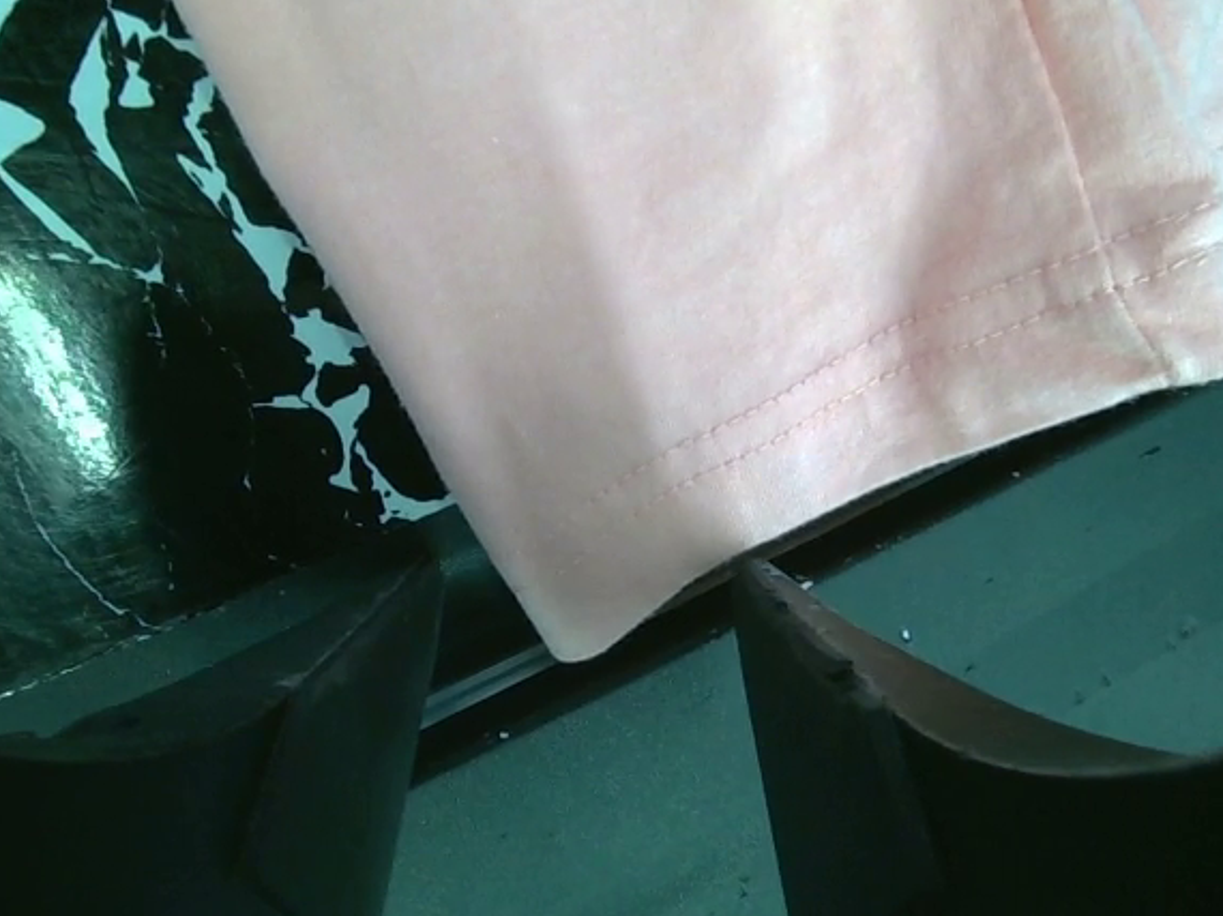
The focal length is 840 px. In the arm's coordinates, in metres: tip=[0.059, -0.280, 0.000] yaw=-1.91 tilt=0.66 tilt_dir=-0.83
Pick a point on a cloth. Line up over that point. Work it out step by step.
Cloth: at (711, 245)
Spot straight below the gripper: (582, 588)
Gap right in the image ≈ 0.015 m
Gap up in the image ≈ 0.059 m
Image right, in the arm's axes = (cos(yaw), sin(yaw)) = (cos(-1.91), sin(-1.91)) = (-0.333, -0.943)
Image up, in the arm's axes = (-sin(yaw), cos(yaw)) = (0.943, -0.333)
Move = gap right × image right + gap up × image up = 0.015 × (-0.333, -0.943) + 0.059 × (0.943, -0.333) = (0.051, -0.034) m
Goal = tip + move = (0.059, -0.280) + (0.051, -0.034) = (0.110, -0.314) m
Distance to move = √(0.051² + (-0.034)²) = 0.061 m
Lined up before moving (within 0.02 m)? 0.061 ≥ 0.02, so no
